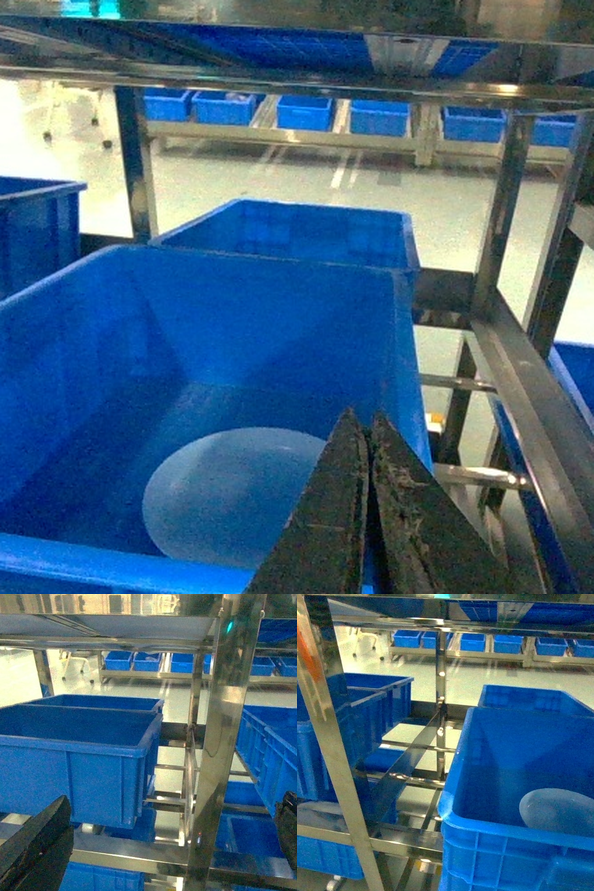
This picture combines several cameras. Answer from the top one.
### Give me the range from the camera to the spot at pixel [41, 341].
48.1 cm

### How much distance separates the camera from the spot at pixel [112, 589]?
21.1 cm

### For the blue tray at [231, 495] and the spot at pixel [252, 413], whose distance to the camera is larger?
The spot at pixel [252, 413]

### What is the distance between the camera and the spot at pixel [161, 317]?
64.1 cm

### Estimate the camera's range to the spot at pixel [149, 184].
106.1 cm

### I'm wondering how far the spot at pixel [152, 518] is from the blue tray at [231, 495].
7.8 cm

